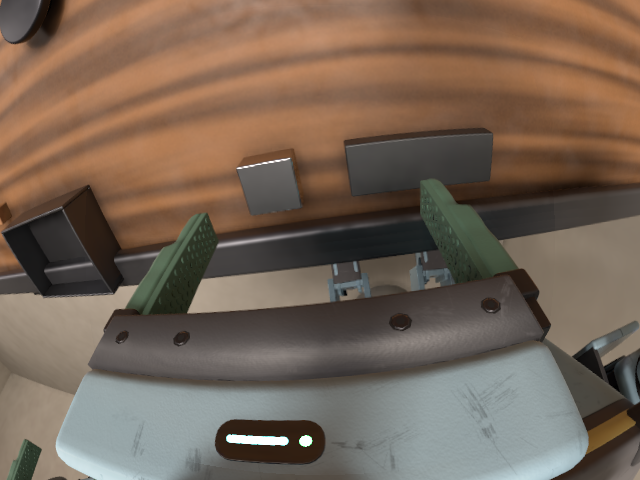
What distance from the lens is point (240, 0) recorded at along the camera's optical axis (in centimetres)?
18.6

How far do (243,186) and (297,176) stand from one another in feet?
0.160

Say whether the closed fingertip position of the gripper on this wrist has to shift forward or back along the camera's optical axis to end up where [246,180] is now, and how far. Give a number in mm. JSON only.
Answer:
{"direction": "forward", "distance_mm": 101}

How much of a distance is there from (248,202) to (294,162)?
0.181ft

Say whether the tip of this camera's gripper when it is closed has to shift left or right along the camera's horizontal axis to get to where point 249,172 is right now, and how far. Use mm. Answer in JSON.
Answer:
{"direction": "left", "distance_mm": 57}

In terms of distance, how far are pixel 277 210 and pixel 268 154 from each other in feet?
0.170

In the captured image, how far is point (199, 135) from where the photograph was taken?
0.836 feet

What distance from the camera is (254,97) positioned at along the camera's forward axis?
0.237 metres

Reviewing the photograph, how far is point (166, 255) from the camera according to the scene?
0.395ft

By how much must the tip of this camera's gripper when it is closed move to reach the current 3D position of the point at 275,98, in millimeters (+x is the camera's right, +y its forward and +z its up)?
(-35, 86, 108)

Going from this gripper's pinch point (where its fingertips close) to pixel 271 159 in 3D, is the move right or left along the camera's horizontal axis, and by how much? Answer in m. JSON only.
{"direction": "left", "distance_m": 0.037}

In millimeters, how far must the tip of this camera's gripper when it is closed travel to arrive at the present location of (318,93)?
139

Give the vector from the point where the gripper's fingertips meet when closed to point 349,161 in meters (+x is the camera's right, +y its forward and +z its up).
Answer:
(0.029, 0.099, 0.053)

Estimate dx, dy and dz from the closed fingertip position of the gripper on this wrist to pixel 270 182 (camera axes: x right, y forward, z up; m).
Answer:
(-0.039, 0.102, 0.035)

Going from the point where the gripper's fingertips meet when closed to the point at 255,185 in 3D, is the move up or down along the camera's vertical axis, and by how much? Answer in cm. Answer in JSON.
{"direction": "up", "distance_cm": 3.3}

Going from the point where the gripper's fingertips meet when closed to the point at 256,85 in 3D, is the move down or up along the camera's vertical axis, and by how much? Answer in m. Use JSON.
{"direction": "up", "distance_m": 0.119}

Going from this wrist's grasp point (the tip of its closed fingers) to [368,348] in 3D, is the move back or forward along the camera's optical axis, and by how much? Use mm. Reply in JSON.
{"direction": "back", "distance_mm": 97}

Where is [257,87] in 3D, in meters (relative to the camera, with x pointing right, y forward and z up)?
(-0.054, 0.232, 0.132)

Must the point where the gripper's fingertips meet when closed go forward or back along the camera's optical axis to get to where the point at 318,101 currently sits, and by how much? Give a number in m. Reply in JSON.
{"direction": "forward", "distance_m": 0.087}

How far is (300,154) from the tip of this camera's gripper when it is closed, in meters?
0.133
